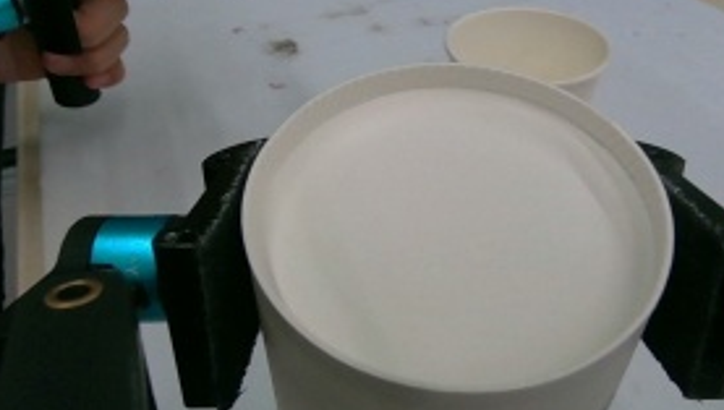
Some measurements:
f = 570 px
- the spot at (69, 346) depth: 6 centimetres.
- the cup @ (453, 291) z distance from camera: 7 centimetres.
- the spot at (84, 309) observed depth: 7 centimetres.
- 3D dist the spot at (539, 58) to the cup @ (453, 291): 23 centimetres.
